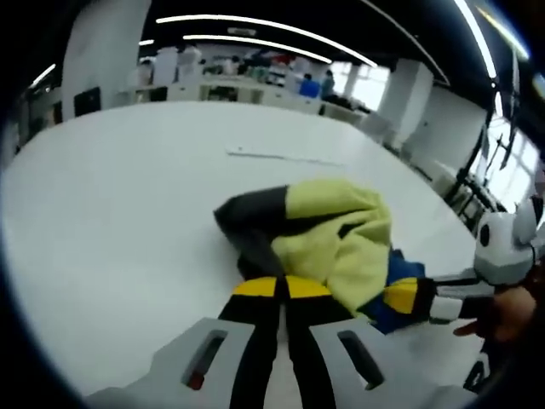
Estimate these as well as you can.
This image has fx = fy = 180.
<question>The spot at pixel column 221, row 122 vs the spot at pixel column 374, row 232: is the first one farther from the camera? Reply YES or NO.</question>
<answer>YES.</answer>
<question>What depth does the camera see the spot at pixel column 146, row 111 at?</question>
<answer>About 0.542 metres.</answer>
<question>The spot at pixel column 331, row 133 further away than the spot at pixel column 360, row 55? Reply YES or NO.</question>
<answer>NO.</answer>
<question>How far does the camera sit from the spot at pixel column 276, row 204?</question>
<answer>About 0.169 metres.</answer>
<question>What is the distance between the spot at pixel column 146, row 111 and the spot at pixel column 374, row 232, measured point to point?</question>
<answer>About 0.862 metres.</answer>
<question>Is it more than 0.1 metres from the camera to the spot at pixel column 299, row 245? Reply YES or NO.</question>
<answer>YES.</answer>
